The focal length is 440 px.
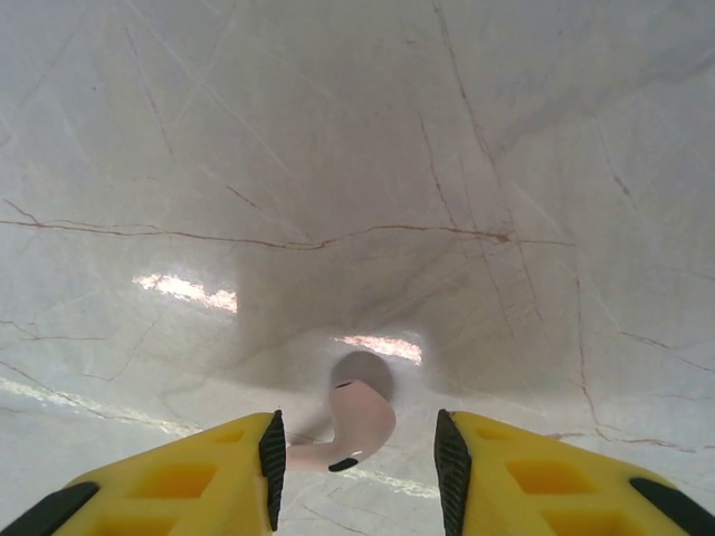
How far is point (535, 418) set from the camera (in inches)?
4.09

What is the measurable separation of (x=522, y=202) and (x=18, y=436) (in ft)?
0.449

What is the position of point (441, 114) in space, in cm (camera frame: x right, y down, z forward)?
(1.6, -2.8, 7.9)

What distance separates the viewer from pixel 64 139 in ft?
0.276

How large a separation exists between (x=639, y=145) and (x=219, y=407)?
106 mm

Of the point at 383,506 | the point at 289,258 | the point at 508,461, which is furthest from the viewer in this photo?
the point at 383,506

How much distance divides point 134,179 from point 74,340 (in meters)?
0.044

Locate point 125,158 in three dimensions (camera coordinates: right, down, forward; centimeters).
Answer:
(-4.4, -2.2, 8.5)

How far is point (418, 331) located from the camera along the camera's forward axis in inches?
3.79

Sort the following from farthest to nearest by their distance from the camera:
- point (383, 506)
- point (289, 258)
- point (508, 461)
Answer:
1. point (383, 506)
2. point (289, 258)
3. point (508, 461)

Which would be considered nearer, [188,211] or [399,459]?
[188,211]

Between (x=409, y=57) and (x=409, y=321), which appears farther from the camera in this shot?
(x=409, y=321)

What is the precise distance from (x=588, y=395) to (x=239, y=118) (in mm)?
97

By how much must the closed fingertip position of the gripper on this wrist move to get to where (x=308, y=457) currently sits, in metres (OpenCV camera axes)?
(-0.012, 0.011, 0.014)

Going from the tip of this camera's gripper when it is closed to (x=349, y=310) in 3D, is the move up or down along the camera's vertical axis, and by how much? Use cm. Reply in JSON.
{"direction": "up", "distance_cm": 2.6}

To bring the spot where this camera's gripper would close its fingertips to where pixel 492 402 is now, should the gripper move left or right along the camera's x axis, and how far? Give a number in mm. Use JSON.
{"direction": "right", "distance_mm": 31}

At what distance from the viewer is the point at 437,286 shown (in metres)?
0.092

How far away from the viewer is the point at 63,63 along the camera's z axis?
7.9 cm

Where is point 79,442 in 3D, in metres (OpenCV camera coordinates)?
(-0.072, 0.046, 0.115)

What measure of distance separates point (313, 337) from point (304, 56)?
0.057 metres

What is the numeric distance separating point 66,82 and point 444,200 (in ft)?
0.241

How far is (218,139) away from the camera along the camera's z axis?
0.082 meters

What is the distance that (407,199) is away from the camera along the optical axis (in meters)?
0.085

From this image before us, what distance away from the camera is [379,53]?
7.5 centimetres

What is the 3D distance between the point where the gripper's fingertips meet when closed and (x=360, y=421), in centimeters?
0.9

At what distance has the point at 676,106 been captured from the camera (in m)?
0.076
